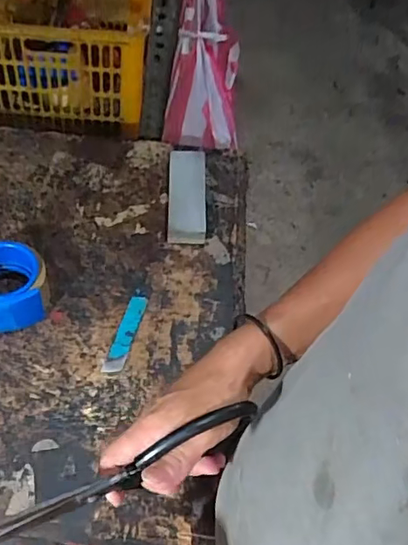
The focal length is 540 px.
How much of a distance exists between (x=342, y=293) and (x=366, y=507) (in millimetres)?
181

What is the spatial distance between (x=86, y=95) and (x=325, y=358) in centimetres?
78.6

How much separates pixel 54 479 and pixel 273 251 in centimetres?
135.6

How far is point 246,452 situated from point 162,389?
22.5cm

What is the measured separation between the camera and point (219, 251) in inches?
29.12

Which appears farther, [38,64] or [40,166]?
[38,64]

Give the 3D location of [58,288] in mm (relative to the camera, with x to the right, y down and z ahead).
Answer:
(-186, 21, 679)

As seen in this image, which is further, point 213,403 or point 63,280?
point 63,280

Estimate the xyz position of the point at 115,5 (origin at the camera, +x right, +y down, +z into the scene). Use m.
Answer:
(-0.181, -0.534, 1.153)

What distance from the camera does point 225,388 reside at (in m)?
0.38

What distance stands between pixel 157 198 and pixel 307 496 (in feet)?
1.79

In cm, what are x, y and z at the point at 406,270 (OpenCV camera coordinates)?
(9.7, 0.0, 27.1)

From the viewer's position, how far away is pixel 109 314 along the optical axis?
66.1 centimetres

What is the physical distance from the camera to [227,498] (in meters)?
0.42

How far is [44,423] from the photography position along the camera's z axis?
22.55 inches

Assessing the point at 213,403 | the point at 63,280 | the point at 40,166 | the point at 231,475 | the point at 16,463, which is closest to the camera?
the point at 213,403

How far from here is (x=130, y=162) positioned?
0.82 m

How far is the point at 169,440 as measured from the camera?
1.154 feet

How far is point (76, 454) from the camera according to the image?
0.56 meters

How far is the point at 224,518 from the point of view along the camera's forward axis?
0.41 meters

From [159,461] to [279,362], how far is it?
12.5cm

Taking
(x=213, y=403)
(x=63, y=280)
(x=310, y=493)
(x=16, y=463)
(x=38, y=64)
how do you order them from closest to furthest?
(x=310, y=493) < (x=213, y=403) < (x=16, y=463) < (x=63, y=280) < (x=38, y=64)

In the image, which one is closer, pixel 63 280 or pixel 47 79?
pixel 63 280
